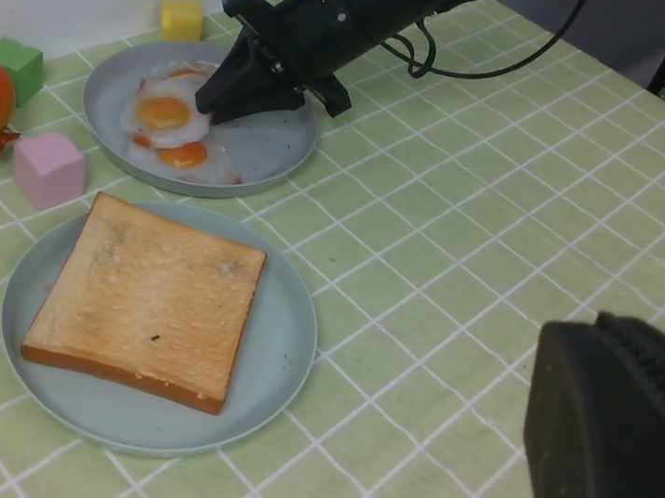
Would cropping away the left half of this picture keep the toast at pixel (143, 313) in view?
No

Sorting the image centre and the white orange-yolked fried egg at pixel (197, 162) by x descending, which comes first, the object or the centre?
The centre

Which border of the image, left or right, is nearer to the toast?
Left

